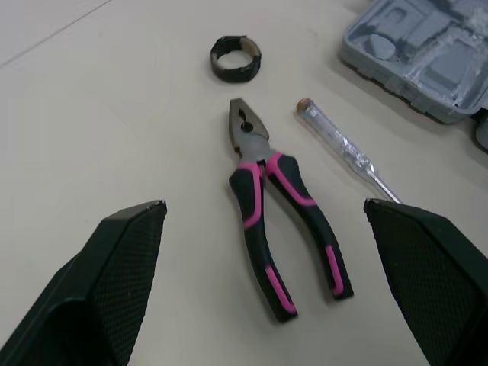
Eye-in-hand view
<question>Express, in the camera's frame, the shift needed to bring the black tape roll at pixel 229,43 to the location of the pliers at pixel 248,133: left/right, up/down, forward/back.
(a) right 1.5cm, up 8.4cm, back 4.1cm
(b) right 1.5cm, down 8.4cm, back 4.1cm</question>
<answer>b</answer>
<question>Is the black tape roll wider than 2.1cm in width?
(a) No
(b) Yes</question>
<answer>b</answer>
